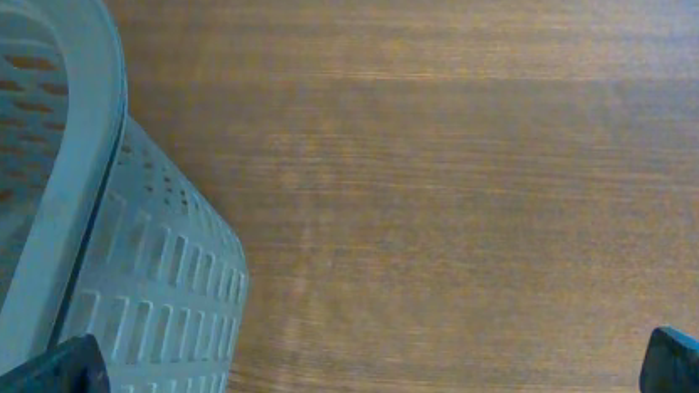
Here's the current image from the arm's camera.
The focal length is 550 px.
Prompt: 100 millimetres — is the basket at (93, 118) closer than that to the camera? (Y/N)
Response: N

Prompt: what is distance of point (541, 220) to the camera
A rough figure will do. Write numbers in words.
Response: four hundred twenty millimetres

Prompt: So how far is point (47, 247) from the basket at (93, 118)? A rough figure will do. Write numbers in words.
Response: forty-four millimetres

